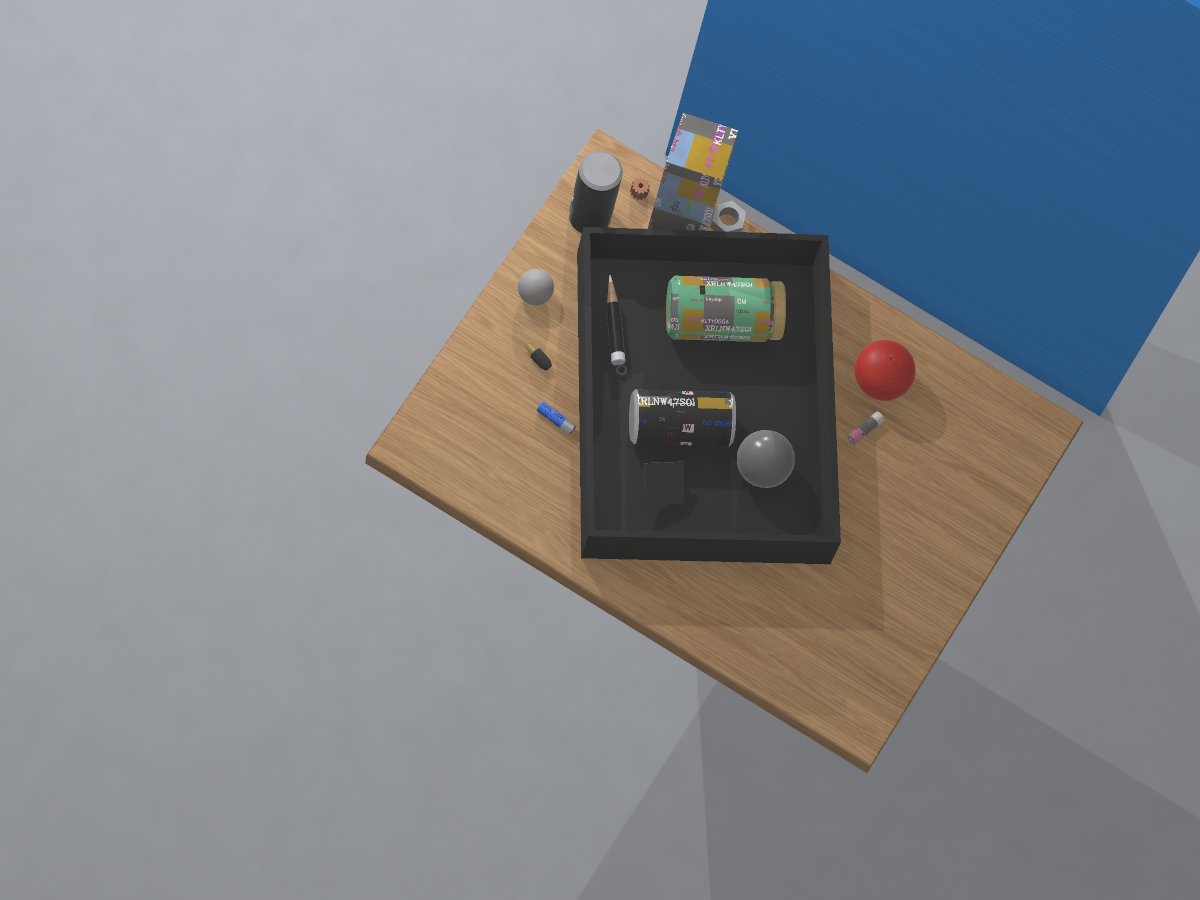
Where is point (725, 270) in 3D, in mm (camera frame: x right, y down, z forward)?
(154, -221, 4678)

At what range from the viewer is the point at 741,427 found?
15.098 feet

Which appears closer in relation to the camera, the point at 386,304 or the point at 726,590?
the point at 726,590

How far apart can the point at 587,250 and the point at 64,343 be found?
0.987 metres

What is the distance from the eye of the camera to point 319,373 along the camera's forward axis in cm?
527.7

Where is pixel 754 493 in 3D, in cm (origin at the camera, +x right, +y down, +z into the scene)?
(18.6, 5.2, 457.1)

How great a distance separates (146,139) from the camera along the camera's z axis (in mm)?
5383

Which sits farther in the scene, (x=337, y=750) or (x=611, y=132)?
(x=611, y=132)

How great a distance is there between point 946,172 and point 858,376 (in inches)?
21.99

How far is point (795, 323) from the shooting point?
4662 millimetres

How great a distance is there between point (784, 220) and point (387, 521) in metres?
0.732

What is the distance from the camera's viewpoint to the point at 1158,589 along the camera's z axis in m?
5.292

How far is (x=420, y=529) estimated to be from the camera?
5207mm

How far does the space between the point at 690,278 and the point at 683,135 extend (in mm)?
186

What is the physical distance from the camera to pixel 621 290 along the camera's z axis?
4.653 metres

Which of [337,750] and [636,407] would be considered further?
[337,750]

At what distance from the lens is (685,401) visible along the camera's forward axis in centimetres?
453.6
